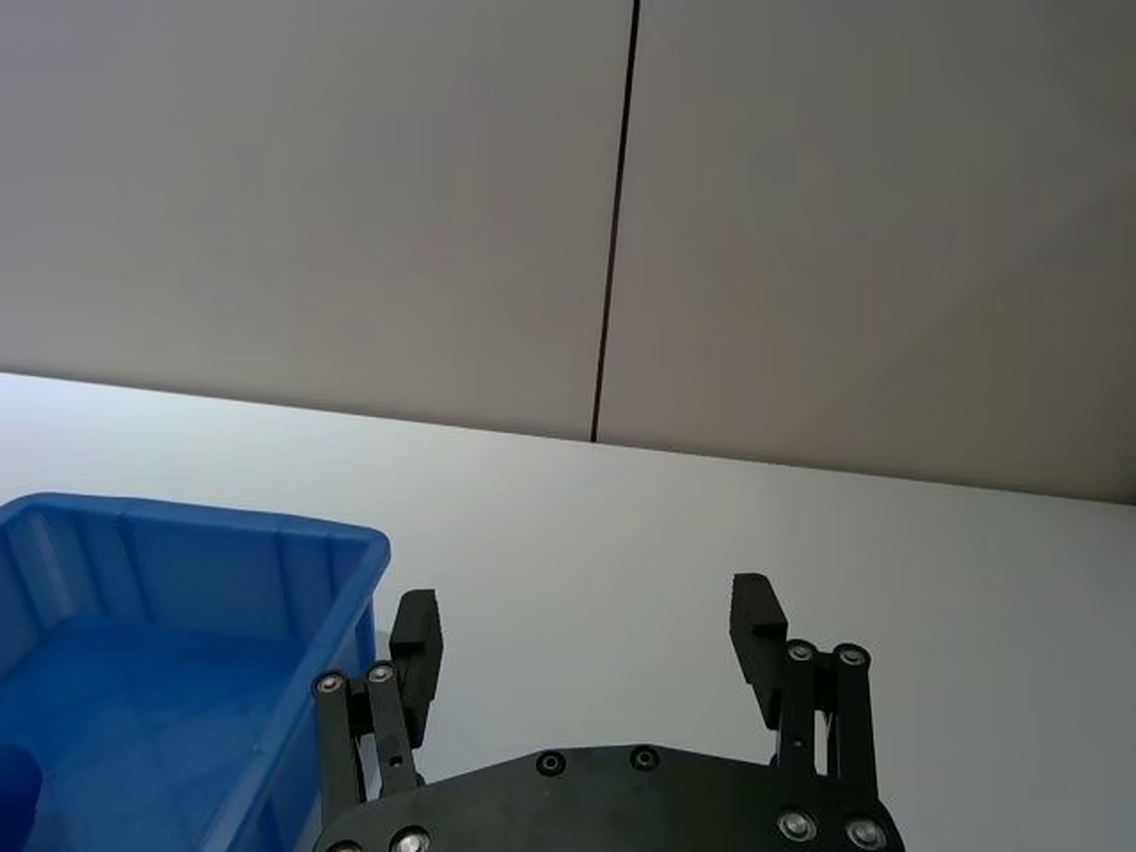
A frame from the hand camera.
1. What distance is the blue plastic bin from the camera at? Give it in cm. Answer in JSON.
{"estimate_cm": 33.3}
